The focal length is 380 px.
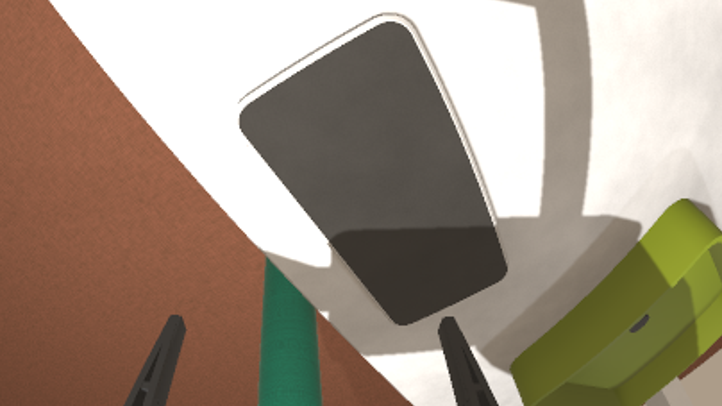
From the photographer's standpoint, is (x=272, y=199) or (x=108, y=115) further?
(x=108, y=115)

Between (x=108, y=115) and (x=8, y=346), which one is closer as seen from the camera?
(x=108, y=115)

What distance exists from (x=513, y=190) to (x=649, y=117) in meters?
0.09

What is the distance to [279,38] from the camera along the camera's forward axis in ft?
0.38

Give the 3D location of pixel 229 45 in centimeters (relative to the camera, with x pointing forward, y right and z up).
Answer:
(11.5, -4.2, 5.3)

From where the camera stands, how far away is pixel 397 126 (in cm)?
13.3

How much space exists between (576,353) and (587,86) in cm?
17.2

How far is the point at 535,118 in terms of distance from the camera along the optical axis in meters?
0.15

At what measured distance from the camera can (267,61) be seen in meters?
0.12

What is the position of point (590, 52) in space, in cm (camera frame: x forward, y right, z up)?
(13.4, 9.8, 6.3)

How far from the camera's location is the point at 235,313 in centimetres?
122.1

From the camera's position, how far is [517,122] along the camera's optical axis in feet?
0.49

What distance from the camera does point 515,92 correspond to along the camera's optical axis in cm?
14.1

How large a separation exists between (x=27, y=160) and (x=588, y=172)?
121.3 centimetres

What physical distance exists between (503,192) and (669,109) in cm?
11.1

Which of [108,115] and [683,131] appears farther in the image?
[108,115]

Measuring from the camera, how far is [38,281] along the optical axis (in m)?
1.02
